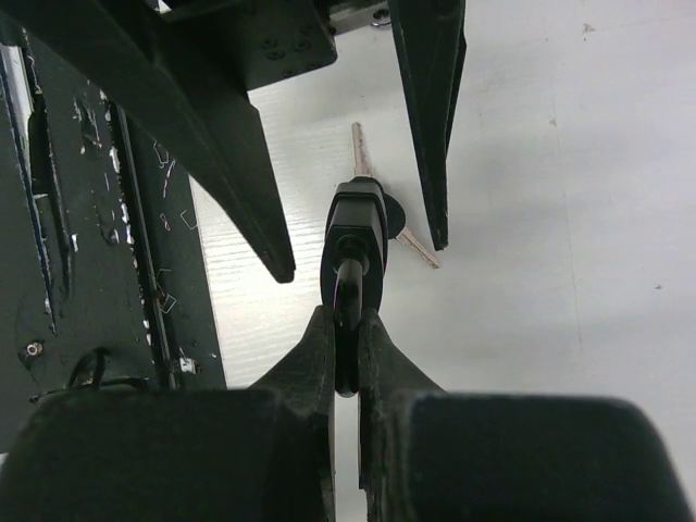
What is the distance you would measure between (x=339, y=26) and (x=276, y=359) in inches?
8.02

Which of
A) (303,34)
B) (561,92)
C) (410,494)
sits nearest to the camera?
(410,494)

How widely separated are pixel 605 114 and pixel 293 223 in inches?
8.33

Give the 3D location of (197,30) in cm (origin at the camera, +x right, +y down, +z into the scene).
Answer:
(-4.7, -7.1, 12.8)

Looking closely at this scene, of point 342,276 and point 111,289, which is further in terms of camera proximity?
point 111,289

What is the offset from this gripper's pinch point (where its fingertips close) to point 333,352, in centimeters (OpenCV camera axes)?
(-0.4, 0.2, -4.8)

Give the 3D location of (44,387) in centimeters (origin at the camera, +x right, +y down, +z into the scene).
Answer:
(-20.4, 8.1, 27.9)

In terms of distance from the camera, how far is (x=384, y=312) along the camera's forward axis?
28.1cm

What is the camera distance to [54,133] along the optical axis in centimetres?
27.2

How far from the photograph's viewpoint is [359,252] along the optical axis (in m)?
0.160

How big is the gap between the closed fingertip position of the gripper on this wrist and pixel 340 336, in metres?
0.033

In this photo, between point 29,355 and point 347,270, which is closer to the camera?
point 347,270

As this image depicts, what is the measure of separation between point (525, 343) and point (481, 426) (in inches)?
10.76

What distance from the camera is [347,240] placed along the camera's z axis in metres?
0.163

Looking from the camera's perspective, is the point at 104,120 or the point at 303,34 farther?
the point at 104,120

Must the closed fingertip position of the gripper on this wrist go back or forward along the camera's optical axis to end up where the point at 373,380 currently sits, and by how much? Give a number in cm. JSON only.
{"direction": "back", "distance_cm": 6.5}

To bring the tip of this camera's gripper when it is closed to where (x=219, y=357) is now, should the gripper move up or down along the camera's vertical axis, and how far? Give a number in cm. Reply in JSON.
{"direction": "down", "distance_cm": 4.6}

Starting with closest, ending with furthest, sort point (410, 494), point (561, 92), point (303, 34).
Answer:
point (410, 494) < point (303, 34) < point (561, 92)

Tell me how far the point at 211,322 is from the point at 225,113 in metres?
0.192

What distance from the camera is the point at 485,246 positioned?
0.908ft

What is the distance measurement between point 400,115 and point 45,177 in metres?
0.233

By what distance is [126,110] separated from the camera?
4.52 inches

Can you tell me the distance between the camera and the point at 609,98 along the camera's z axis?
268 millimetres

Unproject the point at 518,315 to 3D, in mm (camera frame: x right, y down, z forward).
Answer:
(110, 33, 280)

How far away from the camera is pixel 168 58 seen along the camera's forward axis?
0.362 feet

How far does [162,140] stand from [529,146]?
22.8 cm

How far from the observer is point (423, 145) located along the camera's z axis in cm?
12.3
